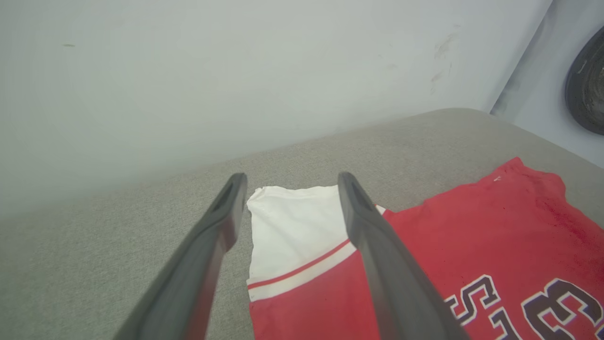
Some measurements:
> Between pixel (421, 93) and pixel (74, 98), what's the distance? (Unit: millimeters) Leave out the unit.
836
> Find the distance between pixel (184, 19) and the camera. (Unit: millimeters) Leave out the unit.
361
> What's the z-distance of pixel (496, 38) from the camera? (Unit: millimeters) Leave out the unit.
732
